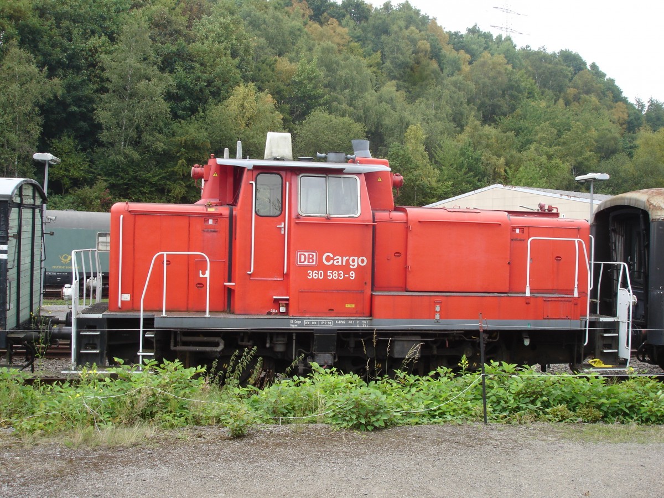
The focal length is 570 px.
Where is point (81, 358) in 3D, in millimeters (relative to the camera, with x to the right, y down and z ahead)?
(-3540, 1545, 8023)

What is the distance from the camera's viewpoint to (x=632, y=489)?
4781 mm

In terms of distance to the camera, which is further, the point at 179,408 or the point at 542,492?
the point at 179,408

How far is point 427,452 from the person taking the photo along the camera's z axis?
5.50 meters

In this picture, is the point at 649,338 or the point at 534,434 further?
the point at 649,338

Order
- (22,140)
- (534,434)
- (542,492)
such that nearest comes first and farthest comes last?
1. (542,492)
2. (534,434)
3. (22,140)

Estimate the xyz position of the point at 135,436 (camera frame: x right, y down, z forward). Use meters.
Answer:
(-1.94, 1.84, 5.59)

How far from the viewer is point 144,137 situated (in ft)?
142

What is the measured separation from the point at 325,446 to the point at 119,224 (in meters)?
4.75

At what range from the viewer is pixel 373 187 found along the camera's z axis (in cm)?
912

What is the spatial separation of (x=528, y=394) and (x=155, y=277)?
550 centimetres

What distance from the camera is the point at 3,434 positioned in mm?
5711

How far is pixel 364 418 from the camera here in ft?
20.2

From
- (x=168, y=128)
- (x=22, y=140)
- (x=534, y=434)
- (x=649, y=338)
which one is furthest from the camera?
(x=168, y=128)

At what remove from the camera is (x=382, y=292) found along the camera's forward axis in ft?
28.6

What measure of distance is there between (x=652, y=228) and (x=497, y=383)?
4.90 meters

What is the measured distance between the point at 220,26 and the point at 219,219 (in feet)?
196

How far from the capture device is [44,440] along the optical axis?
18.2ft

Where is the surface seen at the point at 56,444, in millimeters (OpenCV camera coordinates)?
(-2664, 1883, 5480)

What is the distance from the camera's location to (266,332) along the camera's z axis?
8484mm

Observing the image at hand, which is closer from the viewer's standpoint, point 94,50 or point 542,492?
point 542,492

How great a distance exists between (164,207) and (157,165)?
127 ft

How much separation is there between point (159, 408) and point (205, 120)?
152ft
